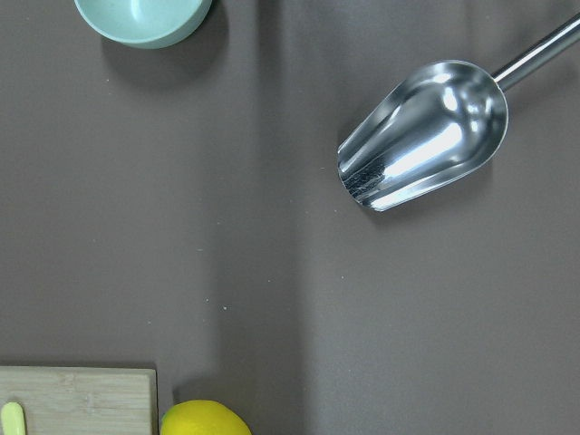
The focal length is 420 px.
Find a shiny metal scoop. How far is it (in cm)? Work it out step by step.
Location: (426, 135)
Edges: (442, 61), (490, 158)
Apparent size = √((490 - 442)² + (158 - 61)²) = 108 px
Actual size ≈ 9.2 cm
Distance from the camera = focal length · actual size / apparent size = 420 · 9.2 / 108 = 35.8 cm
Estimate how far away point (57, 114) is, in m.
0.439
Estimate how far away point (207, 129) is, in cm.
41.7
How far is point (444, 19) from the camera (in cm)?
39.0
